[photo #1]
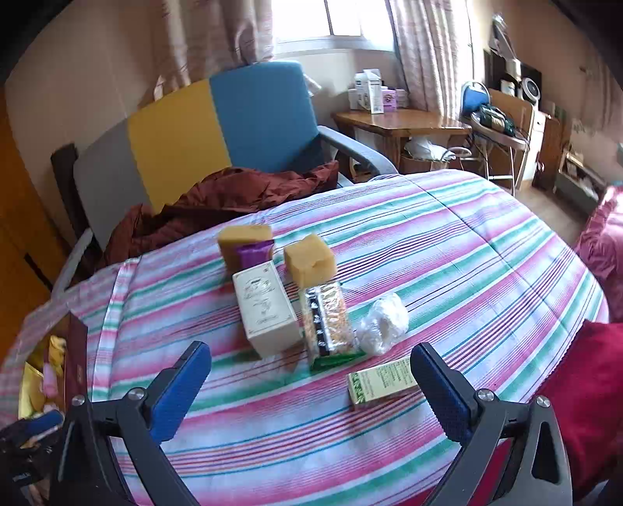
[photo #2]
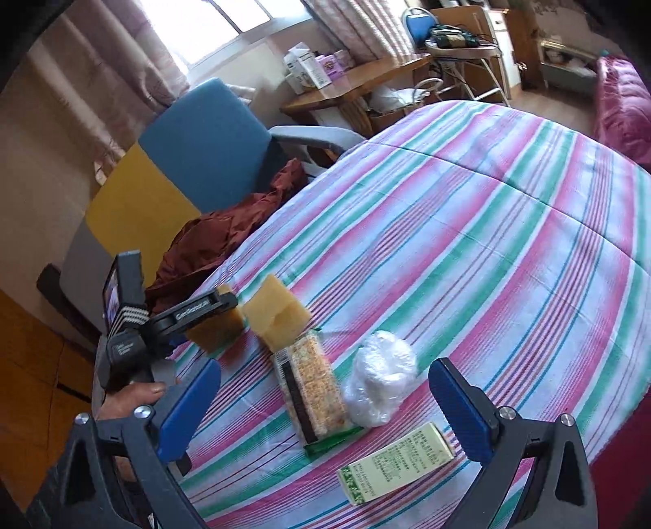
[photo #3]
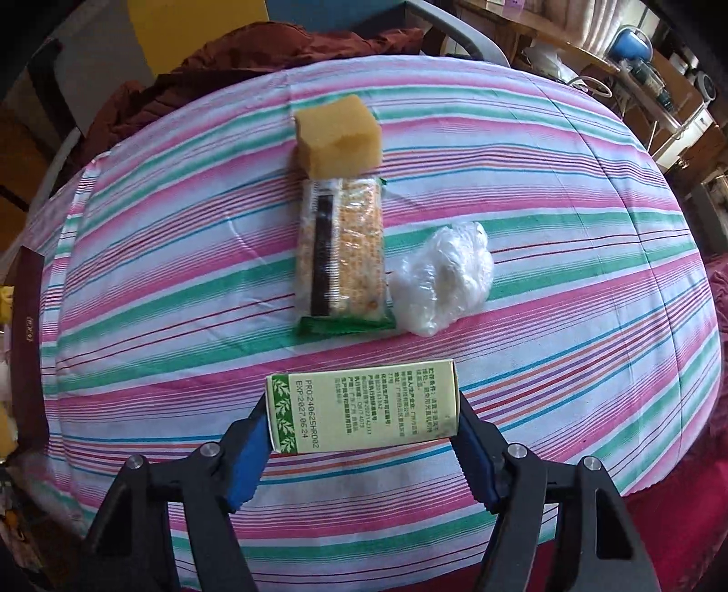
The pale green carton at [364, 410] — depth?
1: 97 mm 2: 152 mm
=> 1: 97 mm
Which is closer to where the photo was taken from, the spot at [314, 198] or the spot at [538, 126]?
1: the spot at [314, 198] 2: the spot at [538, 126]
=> 1: the spot at [314, 198]
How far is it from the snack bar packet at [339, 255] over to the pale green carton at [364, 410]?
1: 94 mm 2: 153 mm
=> 1: 94 mm
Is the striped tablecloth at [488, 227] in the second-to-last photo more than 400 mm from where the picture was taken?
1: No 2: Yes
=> 1: No
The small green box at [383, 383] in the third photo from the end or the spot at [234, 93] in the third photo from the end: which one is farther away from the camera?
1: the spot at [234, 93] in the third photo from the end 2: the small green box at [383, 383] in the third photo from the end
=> 1: the spot at [234, 93] in the third photo from the end
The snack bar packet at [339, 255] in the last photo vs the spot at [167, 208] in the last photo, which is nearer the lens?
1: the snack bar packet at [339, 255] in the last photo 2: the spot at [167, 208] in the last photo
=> 1: the snack bar packet at [339, 255] in the last photo
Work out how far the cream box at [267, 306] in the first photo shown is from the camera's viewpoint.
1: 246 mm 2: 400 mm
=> 1: 246 mm
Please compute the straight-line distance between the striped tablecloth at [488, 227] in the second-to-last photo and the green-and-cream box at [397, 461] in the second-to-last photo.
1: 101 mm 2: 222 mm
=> 2: 222 mm
